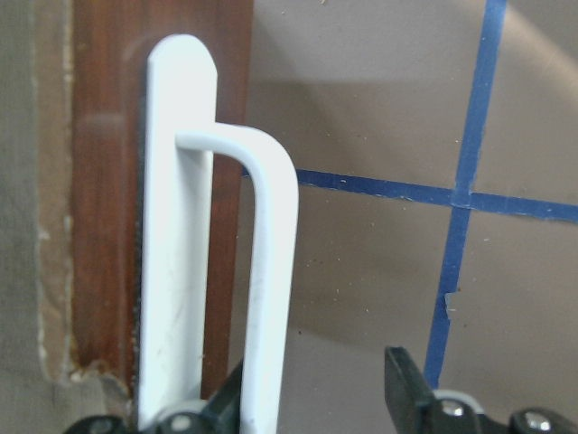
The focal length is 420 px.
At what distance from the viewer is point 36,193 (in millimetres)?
103

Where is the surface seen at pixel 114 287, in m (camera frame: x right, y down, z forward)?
(-0.049, 0.019, 0.117)

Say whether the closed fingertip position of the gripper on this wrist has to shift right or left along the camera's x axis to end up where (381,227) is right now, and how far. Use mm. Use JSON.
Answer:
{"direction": "right", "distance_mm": 43}

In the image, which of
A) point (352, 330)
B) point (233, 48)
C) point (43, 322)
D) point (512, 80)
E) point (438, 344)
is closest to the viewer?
point (43, 322)

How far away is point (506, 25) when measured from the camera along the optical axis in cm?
21.4

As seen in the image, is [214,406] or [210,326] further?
[210,326]

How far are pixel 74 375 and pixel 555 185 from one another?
0.746 ft

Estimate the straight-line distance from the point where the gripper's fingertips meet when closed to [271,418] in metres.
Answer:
0.048

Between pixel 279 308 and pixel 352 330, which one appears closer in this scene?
pixel 279 308

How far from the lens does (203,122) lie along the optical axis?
0.125 metres

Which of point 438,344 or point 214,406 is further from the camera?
point 438,344

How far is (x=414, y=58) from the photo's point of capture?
0.233 metres

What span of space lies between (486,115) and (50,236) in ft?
0.693

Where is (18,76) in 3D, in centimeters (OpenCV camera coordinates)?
(-6.3, -3.3, 9.7)

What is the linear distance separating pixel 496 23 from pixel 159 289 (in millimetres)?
211

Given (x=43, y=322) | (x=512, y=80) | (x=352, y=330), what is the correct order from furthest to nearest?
1. (x=352, y=330)
2. (x=512, y=80)
3. (x=43, y=322)

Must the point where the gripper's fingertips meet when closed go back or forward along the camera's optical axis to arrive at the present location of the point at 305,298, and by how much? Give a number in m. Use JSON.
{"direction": "forward", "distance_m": 0.118}

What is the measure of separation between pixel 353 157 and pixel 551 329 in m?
0.143

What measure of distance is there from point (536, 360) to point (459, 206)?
3.68 inches

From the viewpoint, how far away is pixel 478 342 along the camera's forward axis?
24.0 cm

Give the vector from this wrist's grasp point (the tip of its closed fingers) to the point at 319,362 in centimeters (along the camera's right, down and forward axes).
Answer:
(0.7, 3.8, 12.0)

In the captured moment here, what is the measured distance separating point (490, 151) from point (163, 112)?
0.588 feet

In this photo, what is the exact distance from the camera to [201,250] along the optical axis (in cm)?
13.6

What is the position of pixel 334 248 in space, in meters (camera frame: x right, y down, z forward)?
(0.028, 0.019, 0.266)

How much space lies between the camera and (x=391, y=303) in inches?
10.09

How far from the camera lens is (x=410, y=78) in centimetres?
23.5

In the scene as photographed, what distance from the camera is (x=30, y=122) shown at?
99mm
